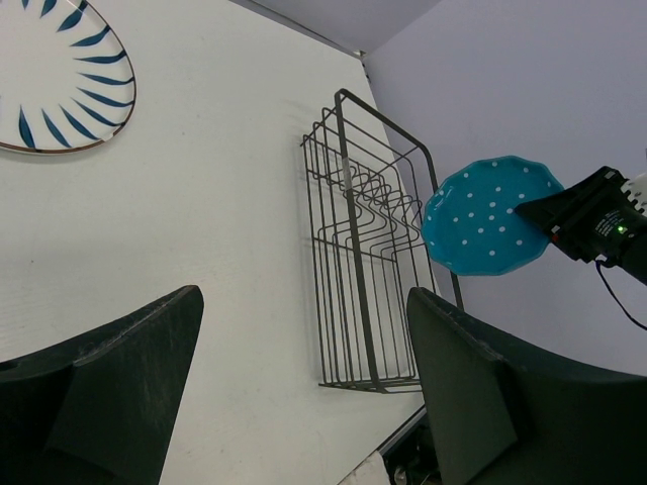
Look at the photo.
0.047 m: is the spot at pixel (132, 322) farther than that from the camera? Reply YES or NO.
YES

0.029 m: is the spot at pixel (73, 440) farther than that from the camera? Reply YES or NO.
YES

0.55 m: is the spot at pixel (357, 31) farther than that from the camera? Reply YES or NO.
YES

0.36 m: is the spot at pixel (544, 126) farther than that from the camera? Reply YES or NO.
YES

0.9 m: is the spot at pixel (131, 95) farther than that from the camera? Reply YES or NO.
NO

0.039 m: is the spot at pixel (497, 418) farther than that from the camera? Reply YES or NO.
YES

